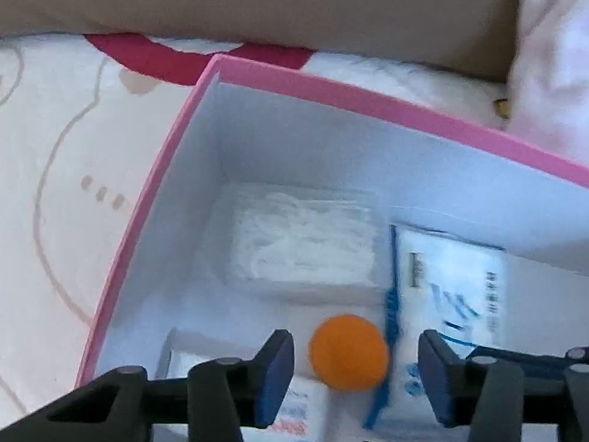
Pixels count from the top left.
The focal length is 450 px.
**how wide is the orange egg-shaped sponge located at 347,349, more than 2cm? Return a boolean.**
true

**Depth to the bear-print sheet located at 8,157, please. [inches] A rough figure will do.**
about 10in

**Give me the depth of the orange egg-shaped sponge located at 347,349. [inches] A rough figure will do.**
about 9in

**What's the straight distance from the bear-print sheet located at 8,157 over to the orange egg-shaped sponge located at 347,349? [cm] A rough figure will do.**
about 26cm

